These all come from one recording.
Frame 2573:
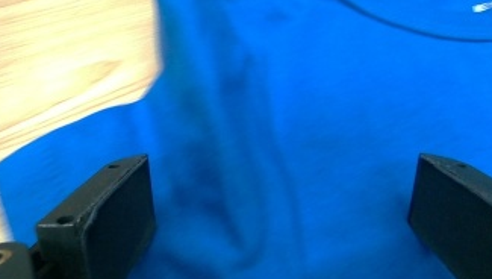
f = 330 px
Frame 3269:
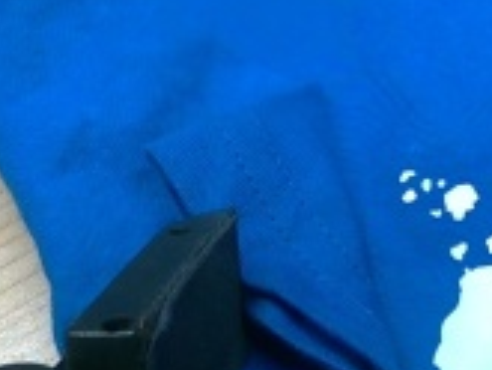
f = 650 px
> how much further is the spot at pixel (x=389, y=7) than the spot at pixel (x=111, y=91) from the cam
approximately 2.3 cm
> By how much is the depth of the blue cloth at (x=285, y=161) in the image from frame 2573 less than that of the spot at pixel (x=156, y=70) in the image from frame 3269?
2.7 cm
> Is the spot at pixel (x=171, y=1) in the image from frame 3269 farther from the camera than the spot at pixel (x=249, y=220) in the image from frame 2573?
yes
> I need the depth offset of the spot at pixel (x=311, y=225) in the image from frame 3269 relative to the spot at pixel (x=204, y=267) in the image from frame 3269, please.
approximately 2.3 cm
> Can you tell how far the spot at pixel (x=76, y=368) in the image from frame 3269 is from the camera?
approximately 6.7 cm
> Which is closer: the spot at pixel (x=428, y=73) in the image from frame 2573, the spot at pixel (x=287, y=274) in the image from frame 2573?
the spot at pixel (x=287, y=274) in the image from frame 2573
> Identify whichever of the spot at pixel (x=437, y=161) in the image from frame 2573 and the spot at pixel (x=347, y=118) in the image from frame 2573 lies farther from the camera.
the spot at pixel (x=347, y=118) in the image from frame 2573
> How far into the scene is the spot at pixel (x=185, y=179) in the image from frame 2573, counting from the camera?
approximately 9.9 cm
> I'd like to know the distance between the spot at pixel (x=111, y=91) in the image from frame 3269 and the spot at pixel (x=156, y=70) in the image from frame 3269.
approximately 1.0 cm
